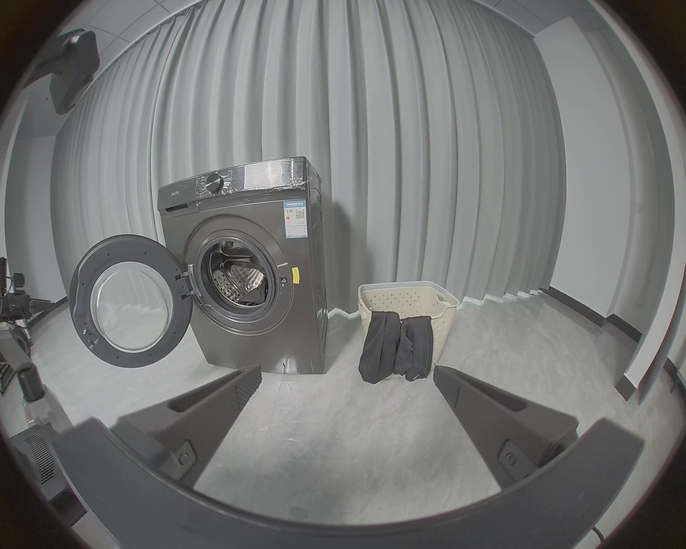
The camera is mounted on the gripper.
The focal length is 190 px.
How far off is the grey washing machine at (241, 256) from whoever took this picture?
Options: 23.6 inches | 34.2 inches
34.2 inches
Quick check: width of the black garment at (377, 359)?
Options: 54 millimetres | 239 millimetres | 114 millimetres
114 millimetres
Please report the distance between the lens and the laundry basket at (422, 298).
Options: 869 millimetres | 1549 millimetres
869 millimetres
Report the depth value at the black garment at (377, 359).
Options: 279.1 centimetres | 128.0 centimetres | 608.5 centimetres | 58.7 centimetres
58.7 centimetres
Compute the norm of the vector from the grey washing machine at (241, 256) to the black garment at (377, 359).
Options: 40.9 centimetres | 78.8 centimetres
78.8 centimetres
